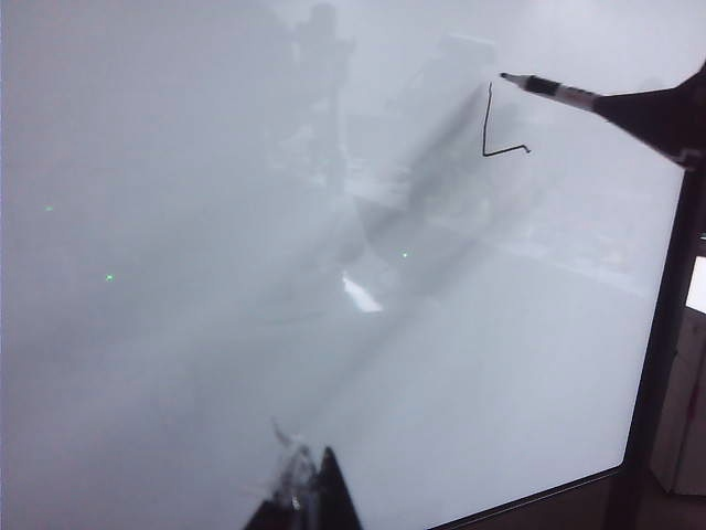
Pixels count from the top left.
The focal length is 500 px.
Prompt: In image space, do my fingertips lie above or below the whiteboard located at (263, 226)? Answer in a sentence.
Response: In the frame, the fingertips are below the whiteboard located at (263, 226).

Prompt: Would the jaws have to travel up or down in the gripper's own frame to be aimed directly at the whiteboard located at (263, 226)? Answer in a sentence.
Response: Shift down.

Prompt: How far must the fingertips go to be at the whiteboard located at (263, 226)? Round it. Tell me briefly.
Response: 33 centimetres, roughly.

